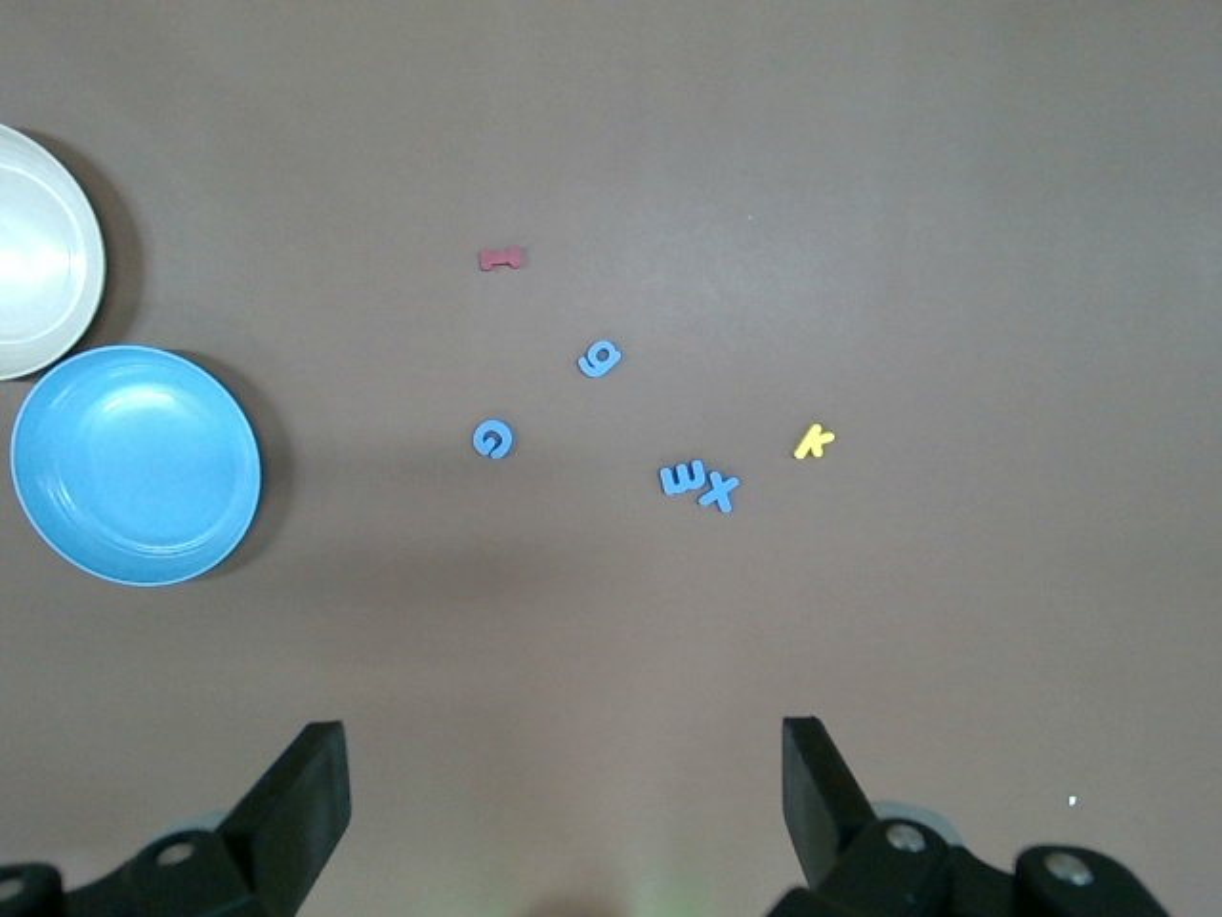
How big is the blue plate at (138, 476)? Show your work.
Physical size ≈ 18.9 cm
Opposite edges: (12, 466), (258, 466)
Size in the image = 258 - 12 = 246 px
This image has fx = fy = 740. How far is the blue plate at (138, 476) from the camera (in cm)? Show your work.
Depth = focal length * physical size / size in the image = 740 * 18.9 / 246 = 56.9 cm
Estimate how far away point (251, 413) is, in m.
0.62
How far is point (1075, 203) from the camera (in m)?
0.61
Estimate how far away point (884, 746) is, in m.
0.68
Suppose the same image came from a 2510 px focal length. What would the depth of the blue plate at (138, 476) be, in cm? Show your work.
Depth = focal length * physical size / size in the image = 2510 * 18.9 / 246 = 192.8 cm
